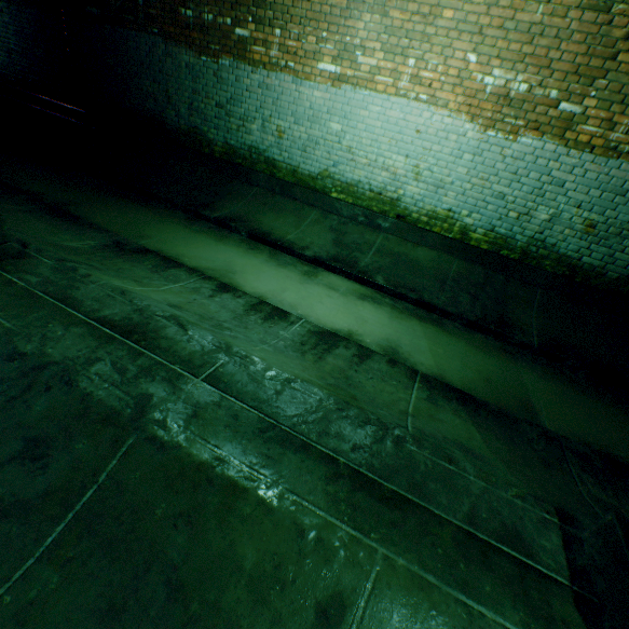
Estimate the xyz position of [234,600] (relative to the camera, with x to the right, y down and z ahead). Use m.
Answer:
(-0.32, 1.13, 1.34)

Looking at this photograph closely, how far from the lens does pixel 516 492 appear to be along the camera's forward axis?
190 cm

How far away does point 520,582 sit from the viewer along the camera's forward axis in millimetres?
1495

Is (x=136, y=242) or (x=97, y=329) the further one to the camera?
(x=136, y=242)

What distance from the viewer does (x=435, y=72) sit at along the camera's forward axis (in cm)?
487

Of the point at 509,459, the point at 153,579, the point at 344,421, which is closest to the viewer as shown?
the point at 153,579

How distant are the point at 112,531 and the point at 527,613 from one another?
176 cm

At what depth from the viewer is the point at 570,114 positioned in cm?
449

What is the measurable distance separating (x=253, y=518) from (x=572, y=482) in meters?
2.34

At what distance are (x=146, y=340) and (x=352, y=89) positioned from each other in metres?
5.09

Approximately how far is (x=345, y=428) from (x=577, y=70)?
5.23 m

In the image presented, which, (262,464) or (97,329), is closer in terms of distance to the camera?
(262,464)

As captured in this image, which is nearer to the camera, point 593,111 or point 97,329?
point 97,329

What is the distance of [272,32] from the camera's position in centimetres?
551

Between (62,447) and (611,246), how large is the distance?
644 cm

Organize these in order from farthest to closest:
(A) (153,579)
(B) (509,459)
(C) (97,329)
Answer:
1. (B) (509,459)
2. (C) (97,329)
3. (A) (153,579)

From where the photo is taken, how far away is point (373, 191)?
5.86 meters

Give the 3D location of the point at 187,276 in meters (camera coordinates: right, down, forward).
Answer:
(-1.39, -0.41, 3.75)

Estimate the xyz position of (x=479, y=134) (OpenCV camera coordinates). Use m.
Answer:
(2.34, -2.55, 4.96)

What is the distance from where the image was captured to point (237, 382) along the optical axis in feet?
6.93

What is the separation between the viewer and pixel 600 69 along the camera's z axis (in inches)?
165

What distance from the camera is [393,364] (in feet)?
10.8

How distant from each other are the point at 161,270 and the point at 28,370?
2.02 meters
